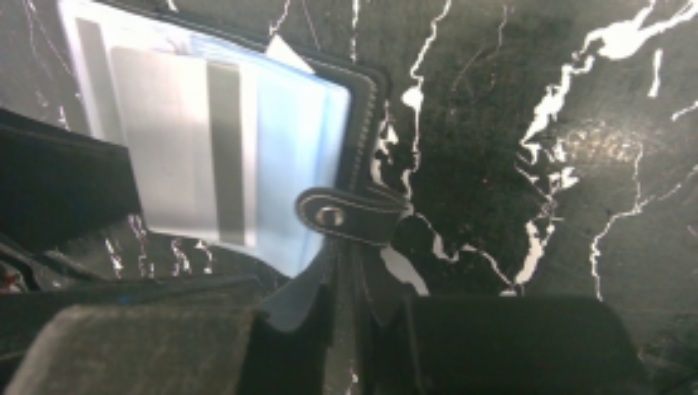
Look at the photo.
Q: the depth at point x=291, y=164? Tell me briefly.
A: I'd estimate 14.5 cm.
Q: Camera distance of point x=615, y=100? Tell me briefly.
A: It's roughly 9.5 cm from the lens.
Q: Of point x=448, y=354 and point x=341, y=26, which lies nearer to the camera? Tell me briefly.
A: Point x=448, y=354, by the look of it.
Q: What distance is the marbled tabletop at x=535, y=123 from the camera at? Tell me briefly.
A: 10.6 cm from the camera.
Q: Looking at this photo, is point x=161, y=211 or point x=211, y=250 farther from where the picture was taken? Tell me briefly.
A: point x=211, y=250
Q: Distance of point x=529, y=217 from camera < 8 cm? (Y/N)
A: N
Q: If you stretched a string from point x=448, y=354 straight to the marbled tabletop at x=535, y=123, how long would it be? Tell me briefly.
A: Estimated: 9.5 cm.
